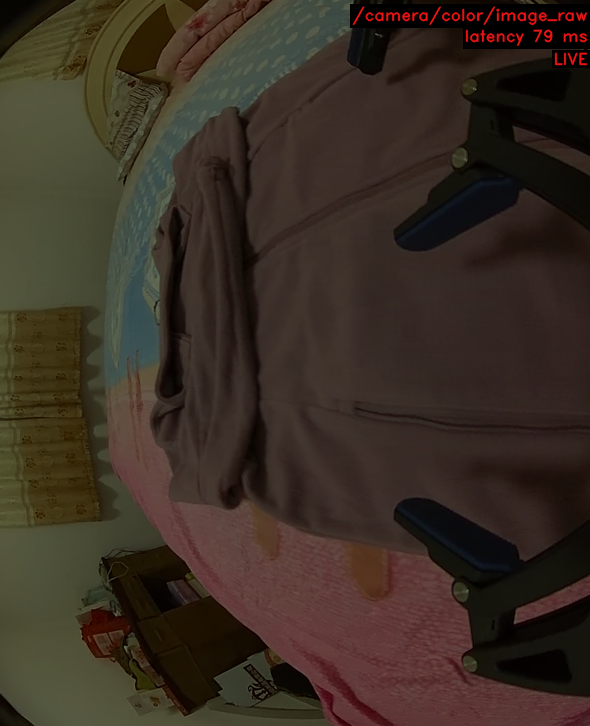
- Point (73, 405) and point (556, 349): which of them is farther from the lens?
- Point (73, 405).
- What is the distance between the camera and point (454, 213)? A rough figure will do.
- ~7 cm.
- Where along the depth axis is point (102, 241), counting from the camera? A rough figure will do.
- ~172 cm.
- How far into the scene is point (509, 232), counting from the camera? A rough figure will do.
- ~11 cm.
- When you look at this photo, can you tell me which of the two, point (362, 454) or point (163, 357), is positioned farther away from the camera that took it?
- Point (163, 357).
